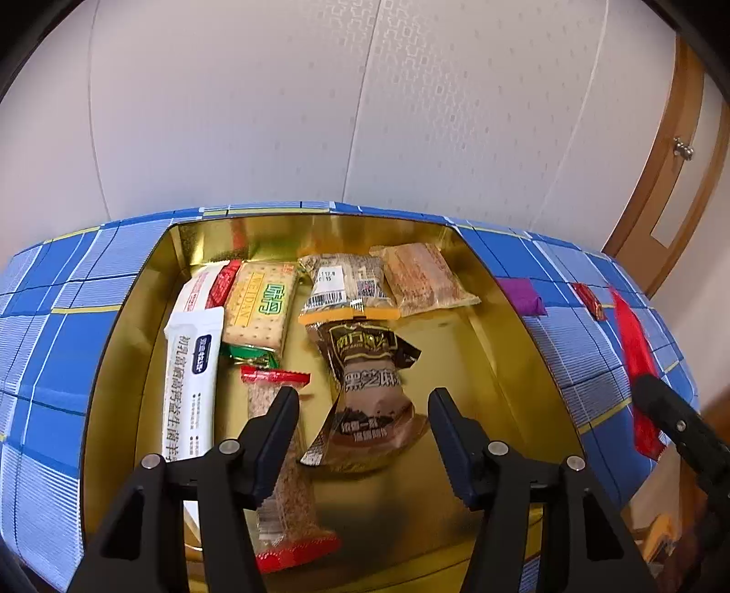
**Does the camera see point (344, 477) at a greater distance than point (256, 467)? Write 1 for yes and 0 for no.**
1

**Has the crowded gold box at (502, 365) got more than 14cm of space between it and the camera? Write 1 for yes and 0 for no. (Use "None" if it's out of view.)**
1

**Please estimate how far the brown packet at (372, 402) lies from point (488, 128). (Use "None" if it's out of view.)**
The distance is about 42cm.

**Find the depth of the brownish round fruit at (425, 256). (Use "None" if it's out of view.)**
None

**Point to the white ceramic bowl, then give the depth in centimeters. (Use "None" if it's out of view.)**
None

